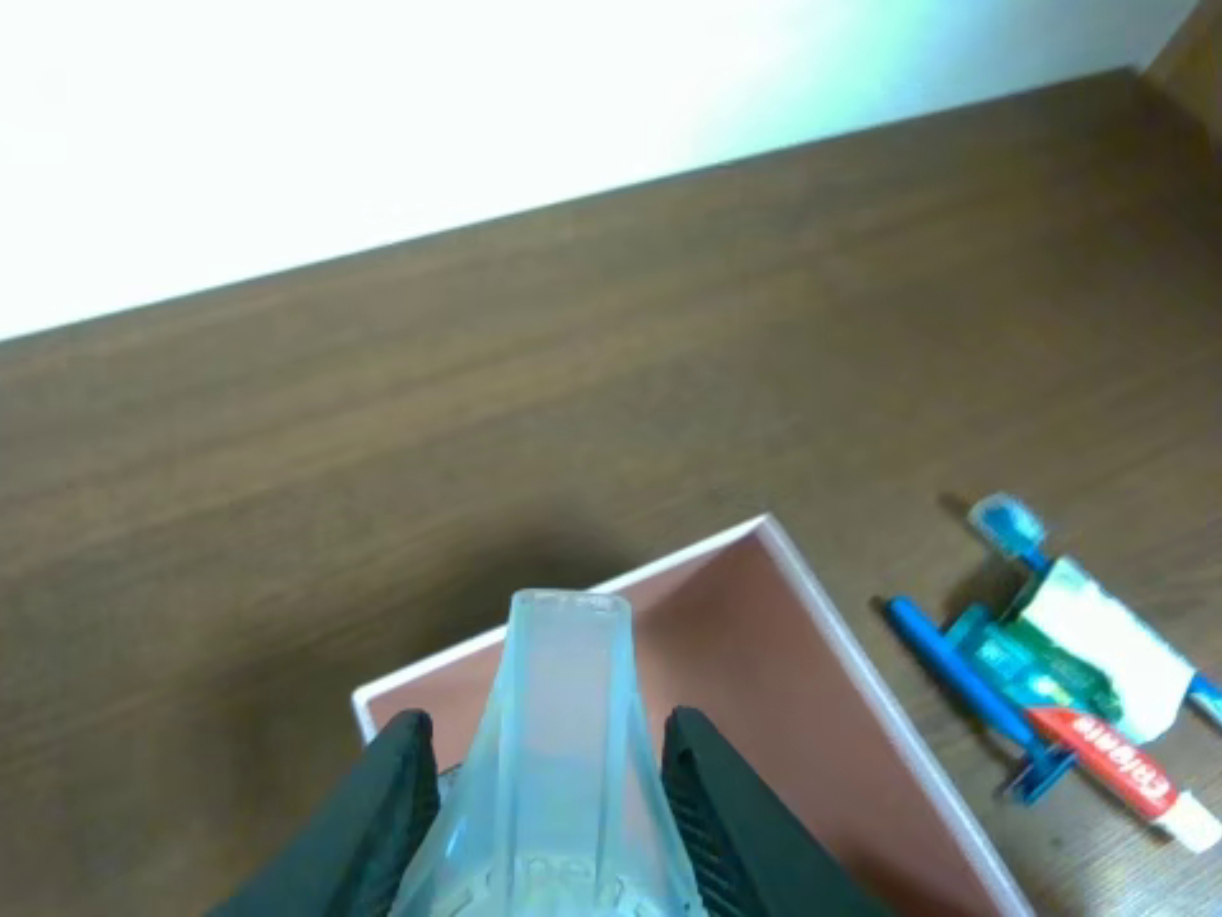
From the camera, how far is the green packet, in inches? Roughly is fine. Answer: 17 inches
I'm wondering whether the green packet is less wide than 0.7 inches. Yes or no? Answer: no
